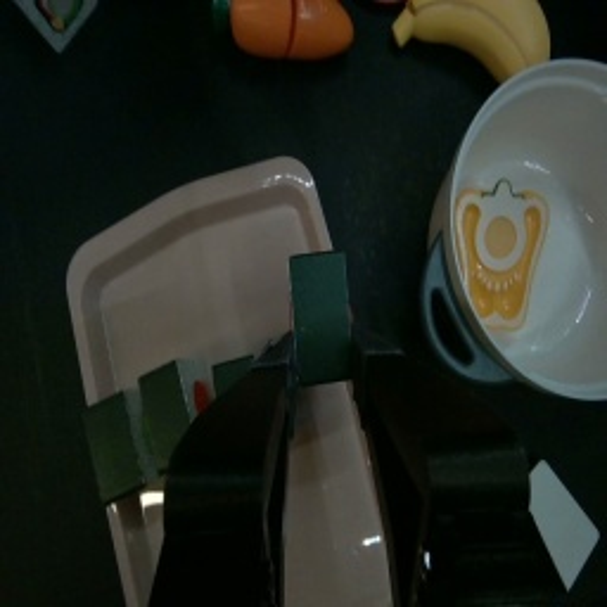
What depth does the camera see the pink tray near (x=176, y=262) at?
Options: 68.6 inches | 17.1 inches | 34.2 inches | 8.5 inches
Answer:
8.5 inches
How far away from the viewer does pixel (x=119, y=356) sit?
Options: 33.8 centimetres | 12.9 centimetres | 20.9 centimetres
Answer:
20.9 centimetres
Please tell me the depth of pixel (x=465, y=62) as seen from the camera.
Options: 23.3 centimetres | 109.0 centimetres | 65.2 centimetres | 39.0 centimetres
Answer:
23.3 centimetres
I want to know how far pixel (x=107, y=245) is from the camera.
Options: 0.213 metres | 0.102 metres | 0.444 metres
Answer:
0.213 metres
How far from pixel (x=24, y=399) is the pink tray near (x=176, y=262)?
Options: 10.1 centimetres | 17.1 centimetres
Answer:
10.1 centimetres
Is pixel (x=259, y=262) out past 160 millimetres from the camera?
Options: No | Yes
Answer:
Yes
